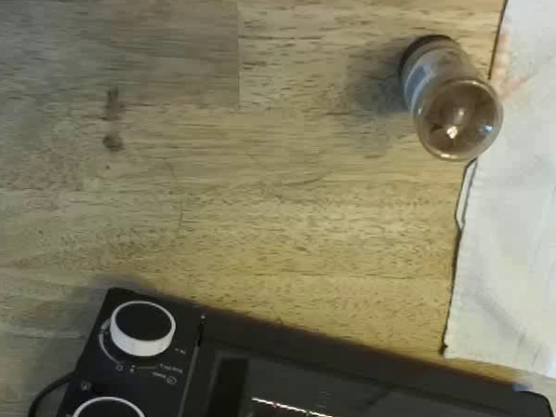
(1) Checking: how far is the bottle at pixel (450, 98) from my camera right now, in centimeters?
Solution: 35.3 cm
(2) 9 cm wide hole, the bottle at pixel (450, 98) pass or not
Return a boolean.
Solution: true
